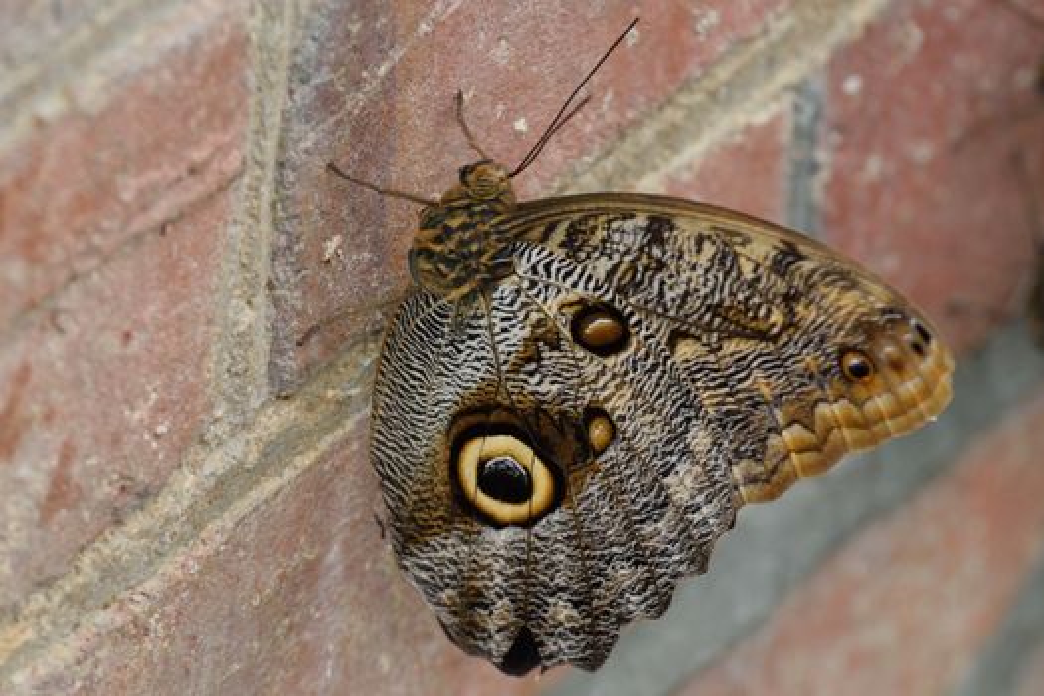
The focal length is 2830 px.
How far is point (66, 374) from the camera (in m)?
0.396
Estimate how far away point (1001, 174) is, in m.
0.632
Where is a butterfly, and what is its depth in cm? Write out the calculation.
Pixel: (613, 398)
Edge pixels: (386, 500), (881, 285)
Span in pixels = √((881 - 386)² + (500 - 285)²) = 540 px
Physical span ≈ 9.0 cm
Distance = focal length · physical span / span in pixels = 2830 · 9.0 / 540 = 47.2 cm
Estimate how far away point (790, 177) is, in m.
0.548
